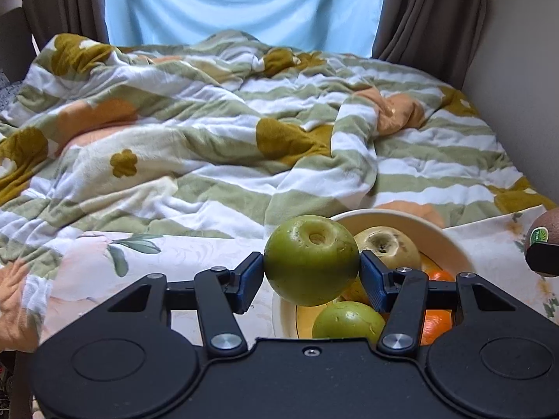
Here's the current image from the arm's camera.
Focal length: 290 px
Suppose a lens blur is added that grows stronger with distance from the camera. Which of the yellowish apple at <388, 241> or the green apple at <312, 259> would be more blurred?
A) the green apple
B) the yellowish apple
B
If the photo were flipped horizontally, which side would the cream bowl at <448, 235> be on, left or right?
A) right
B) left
B
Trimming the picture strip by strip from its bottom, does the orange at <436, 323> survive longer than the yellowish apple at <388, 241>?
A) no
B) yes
A
